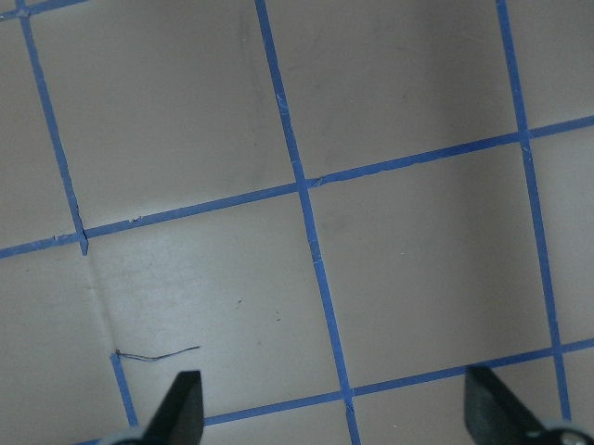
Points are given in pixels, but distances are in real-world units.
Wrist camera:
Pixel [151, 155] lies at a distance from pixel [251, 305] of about 19.6 centimetres.
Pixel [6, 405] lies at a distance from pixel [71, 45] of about 41.4 centimetres.
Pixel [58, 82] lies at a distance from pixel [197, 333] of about 30.7 centimetres.
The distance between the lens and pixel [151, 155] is 45.8 centimetres.
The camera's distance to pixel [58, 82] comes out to 45.0 centimetres.
